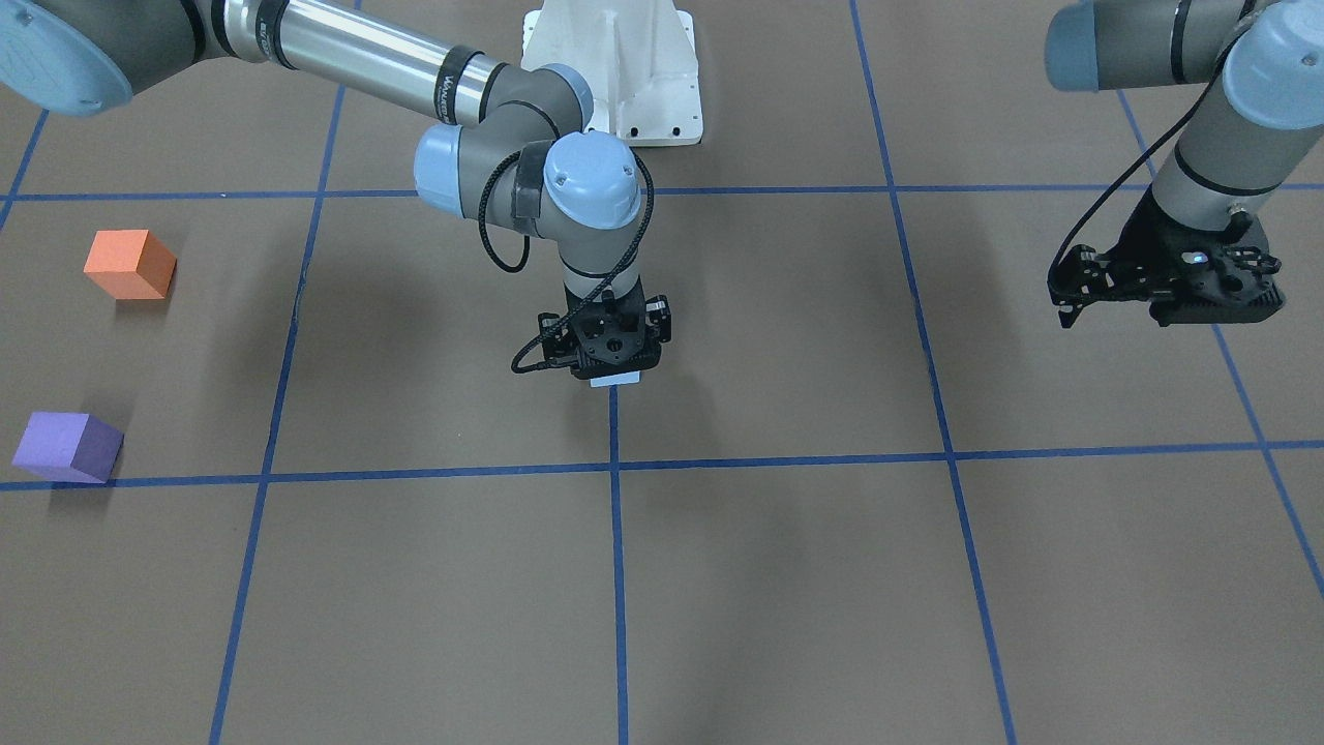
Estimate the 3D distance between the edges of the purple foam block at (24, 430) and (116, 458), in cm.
8.3
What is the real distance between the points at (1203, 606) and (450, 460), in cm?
86.7
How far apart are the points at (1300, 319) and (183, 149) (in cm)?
154.3
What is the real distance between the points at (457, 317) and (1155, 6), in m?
0.768
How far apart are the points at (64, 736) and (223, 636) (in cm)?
15.7
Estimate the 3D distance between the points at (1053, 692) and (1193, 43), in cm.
62.4
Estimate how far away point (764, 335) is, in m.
0.919
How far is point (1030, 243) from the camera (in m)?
1.001
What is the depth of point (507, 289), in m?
0.925
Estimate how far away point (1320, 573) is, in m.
0.818
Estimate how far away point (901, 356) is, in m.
0.916
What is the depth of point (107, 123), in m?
1.004
